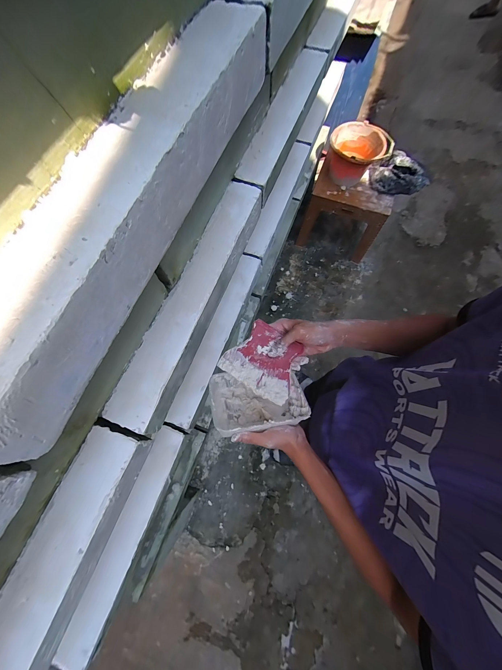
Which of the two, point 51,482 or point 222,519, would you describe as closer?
point 51,482

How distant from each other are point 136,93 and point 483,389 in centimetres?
47.9

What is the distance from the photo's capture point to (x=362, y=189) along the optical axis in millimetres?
1355

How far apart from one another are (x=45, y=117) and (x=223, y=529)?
5.222 ft

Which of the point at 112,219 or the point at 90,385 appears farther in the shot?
the point at 90,385

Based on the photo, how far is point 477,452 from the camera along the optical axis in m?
0.216

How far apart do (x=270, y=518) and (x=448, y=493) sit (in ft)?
4.340

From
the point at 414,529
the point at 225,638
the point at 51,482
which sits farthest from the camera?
the point at 225,638

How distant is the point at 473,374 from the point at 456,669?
0.788ft

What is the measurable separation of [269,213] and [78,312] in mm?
850

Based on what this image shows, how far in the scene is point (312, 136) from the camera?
1028mm

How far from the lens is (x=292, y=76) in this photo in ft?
2.305

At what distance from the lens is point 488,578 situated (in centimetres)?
18.9

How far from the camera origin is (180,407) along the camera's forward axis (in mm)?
706

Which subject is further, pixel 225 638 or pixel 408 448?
pixel 225 638

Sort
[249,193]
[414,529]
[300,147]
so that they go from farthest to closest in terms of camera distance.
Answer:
[300,147], [249,193], [414,529]

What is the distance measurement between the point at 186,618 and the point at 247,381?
1540 millimetres

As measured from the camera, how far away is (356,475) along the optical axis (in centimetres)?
38.4

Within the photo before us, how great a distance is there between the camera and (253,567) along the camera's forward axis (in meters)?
1.220

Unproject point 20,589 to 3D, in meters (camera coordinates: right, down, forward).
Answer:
(-0.338, 0.373, 0.354)

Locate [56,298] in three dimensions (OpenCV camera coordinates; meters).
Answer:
(-0.156, -0.030, 0.194)

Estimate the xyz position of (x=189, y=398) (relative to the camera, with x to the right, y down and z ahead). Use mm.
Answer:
(-183, 188, 713)

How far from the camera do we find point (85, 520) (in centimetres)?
37.6
